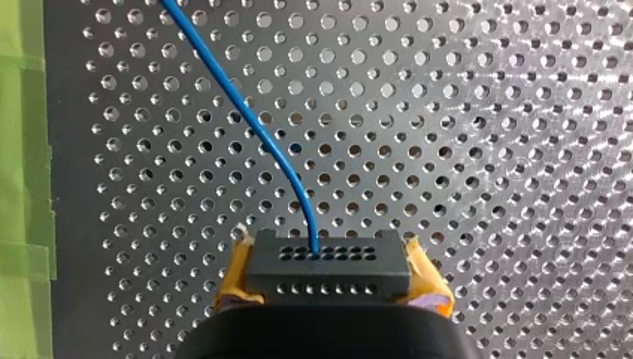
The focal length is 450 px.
distance camera to the spot at pixel (514,296) - 32.8 centimeters
the spot at pixel (514,296) distance from the spot at pixel (441,38) - 19.0 centimeters
depth to the spot at pixel (542,145) - 30.1 centimeters
the spot at pixel (488,337) z distance from camera - 33.4 centimeters
